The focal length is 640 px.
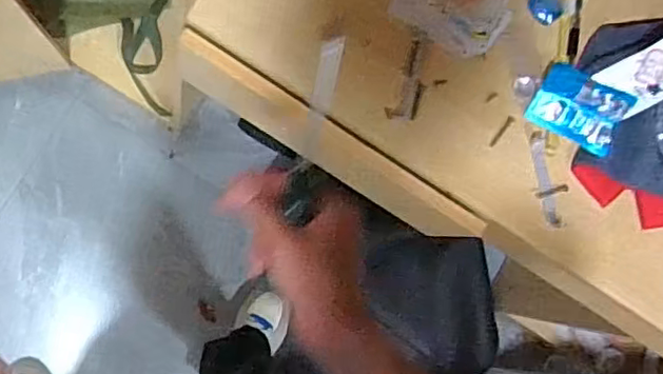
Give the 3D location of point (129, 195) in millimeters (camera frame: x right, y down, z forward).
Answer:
(-421, 17, 1290)

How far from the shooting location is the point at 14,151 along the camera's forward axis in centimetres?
124.7

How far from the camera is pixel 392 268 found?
4.566 ft

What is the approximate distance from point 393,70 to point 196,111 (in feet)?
2.347

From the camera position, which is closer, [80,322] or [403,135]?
[403,135]

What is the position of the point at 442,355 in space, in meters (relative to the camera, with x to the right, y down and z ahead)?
(0.231, 0.355, 1.354)

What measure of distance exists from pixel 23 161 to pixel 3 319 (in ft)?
1.058

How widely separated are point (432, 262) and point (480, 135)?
2.284 feet

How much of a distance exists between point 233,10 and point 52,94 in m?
0.814

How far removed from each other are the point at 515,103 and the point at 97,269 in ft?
2.978

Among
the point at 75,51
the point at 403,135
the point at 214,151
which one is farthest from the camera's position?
the point at 214,151

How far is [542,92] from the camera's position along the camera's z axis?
70.9 cm

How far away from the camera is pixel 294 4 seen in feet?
2.183

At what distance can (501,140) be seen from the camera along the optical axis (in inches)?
28.04

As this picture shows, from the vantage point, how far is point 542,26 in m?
0.719

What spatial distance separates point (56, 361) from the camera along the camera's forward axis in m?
1.215

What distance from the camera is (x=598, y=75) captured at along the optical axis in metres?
0.708

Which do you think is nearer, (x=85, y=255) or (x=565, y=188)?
(x=565, y=188)

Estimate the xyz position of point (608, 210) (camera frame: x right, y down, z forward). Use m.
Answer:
(0.302, 0.027, 0.734)

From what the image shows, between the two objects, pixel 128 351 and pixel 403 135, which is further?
pixel 128 351

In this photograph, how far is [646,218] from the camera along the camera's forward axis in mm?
733

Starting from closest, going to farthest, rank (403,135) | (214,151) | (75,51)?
(403,135) → (75,51) → (214,151)

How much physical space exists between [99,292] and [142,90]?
421 mm
